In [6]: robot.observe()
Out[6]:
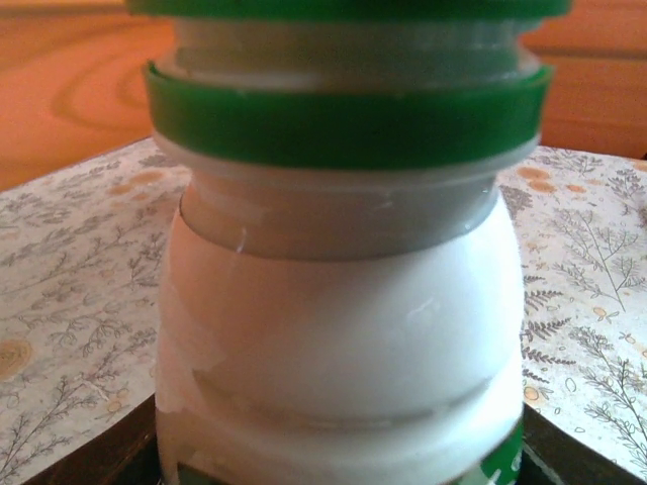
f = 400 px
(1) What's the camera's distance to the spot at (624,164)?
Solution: ~0.529m
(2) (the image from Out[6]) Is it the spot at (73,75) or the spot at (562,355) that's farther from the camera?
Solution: The spot at (73,75)
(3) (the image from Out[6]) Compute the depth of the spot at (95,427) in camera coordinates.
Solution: ~0.207m
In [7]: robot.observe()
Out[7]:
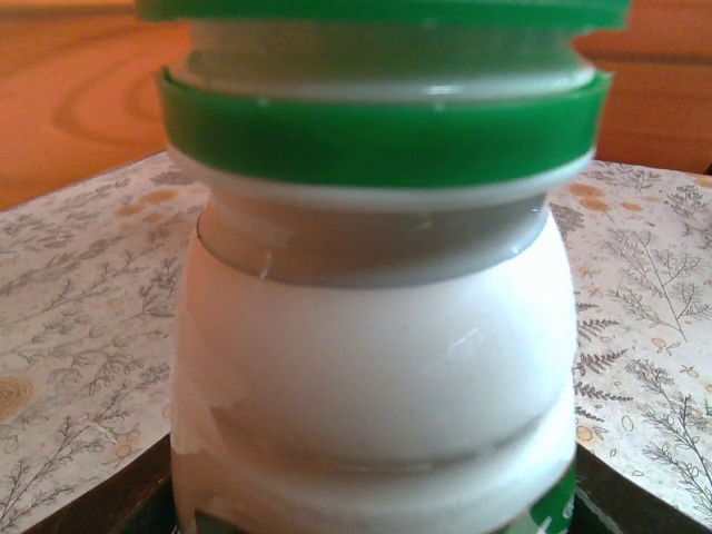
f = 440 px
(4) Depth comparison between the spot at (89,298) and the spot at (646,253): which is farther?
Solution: The spot at (646,253)
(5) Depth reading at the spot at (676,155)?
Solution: ~0.588m
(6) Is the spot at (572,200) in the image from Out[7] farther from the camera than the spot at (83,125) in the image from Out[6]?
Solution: No
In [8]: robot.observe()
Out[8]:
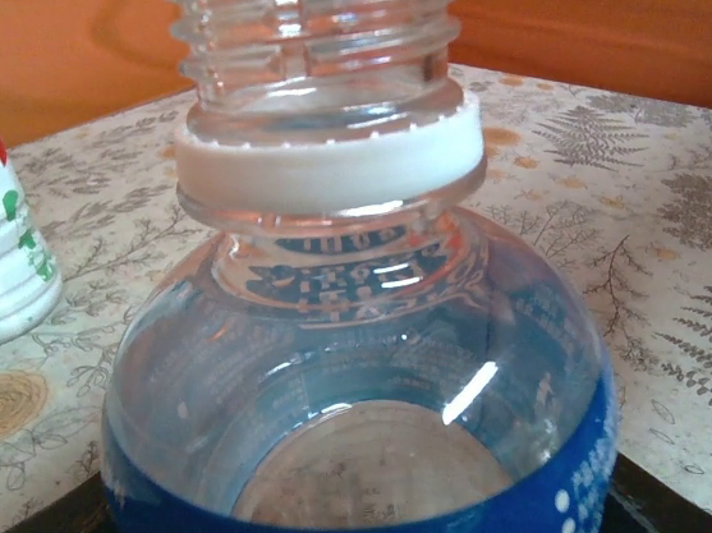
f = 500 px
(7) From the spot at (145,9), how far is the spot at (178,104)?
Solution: ~0.118m
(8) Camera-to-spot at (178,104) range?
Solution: ~0.507m
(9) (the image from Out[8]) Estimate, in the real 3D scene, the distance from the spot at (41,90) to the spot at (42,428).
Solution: ~0.396m
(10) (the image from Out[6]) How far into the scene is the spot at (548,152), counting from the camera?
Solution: ~0.568m
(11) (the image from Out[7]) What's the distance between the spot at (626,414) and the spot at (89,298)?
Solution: ~0.365m
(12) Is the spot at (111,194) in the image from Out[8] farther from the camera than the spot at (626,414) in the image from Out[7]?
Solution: Yes
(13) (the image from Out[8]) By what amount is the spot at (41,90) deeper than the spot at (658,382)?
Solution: ~0.250m
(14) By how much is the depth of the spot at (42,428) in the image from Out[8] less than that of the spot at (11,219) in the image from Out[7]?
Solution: 0.244m
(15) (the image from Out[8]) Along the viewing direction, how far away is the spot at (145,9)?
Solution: ~0.525m
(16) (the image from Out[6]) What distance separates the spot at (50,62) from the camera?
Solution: ~0.517m
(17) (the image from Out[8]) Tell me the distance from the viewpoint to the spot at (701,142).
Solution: ~0.440m
